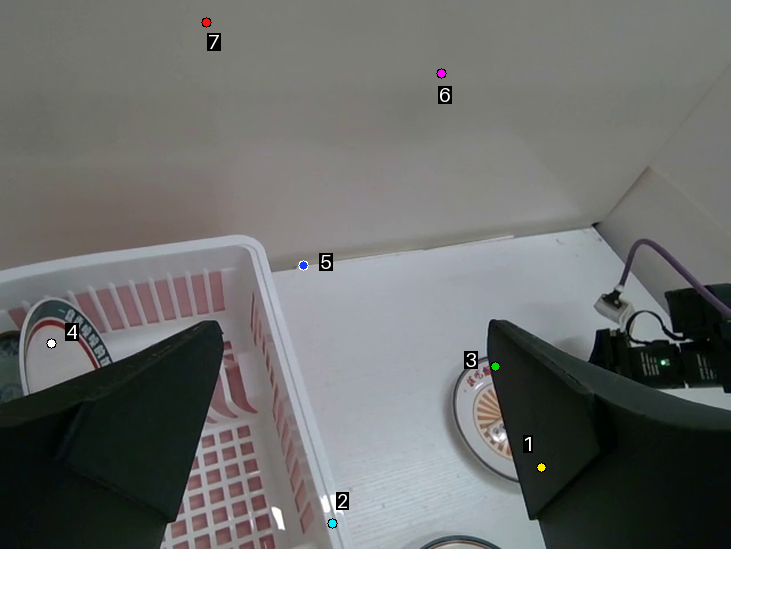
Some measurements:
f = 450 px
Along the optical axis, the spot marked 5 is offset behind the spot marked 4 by 308mm.
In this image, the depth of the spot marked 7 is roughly 396mm.
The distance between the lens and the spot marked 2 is 351mm.
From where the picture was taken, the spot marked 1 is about 105mm away.
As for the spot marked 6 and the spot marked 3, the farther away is the spot marked 6.
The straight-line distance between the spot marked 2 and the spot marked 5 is 424mm.
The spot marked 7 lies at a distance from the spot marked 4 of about 321mm.
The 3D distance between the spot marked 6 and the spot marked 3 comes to 466mm.
